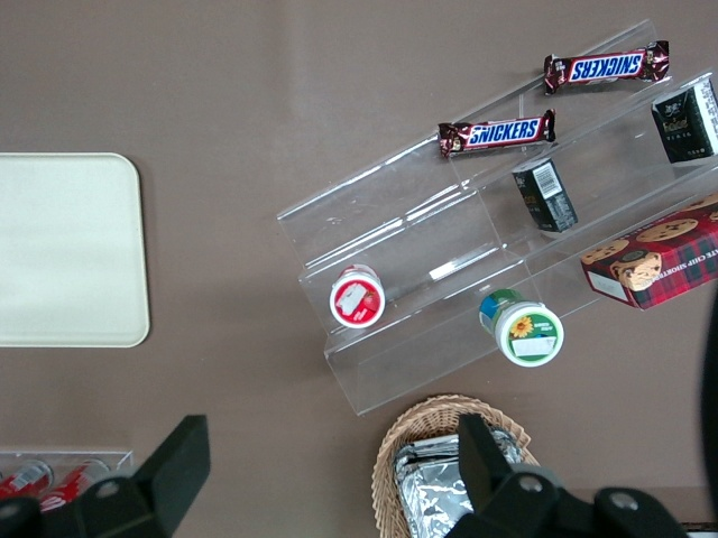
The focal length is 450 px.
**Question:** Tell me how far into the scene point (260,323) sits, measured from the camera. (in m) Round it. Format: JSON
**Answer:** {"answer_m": 0.60}

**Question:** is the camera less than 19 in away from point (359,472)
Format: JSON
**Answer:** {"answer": false}

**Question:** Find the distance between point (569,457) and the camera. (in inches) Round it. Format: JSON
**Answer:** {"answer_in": 25}

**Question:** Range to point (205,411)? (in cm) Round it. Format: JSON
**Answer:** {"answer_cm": 62}

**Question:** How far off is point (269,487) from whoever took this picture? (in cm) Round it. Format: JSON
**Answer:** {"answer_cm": 64}

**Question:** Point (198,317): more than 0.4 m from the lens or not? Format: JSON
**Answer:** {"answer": true}

